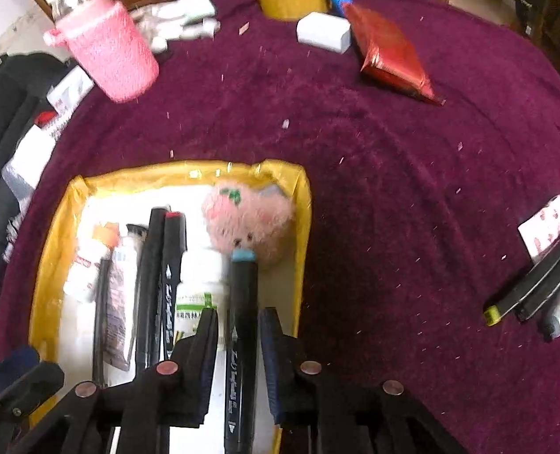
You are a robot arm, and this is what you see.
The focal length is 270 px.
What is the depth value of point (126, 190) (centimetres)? Somewhere near 17.7 centimetres.
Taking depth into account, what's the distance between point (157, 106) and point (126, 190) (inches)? ~5.2 inches
